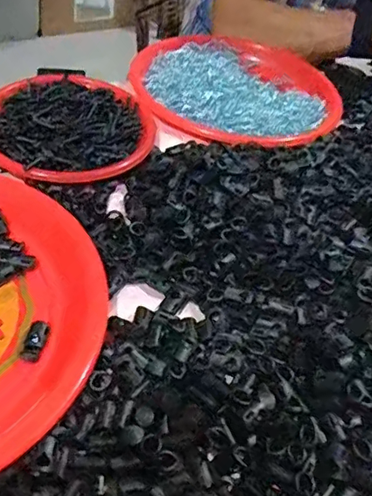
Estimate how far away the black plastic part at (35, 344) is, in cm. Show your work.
Opposite edges: (43, 321), (26, 361)
Real span: about 2.8 cm
Apparent span = sqrt((43 - 26)^2 + (361 - 321)^2) = 43 px
Focal length: about 510 px
Distance = focal length * real span / apparent span = 510 * 2.8 / 43 = 33.2 cm
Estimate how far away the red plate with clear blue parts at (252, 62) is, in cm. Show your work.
Opposite edges: (127, 80), (343, 103)
Real span: about 23.6 cm
Apparent span = sqrt((343 - 127)^2 + (103 - 80)^2) = 217 px
Distance = focal length * real span / apparent span = 510 * 23.6 / 217 = 55.5 cm
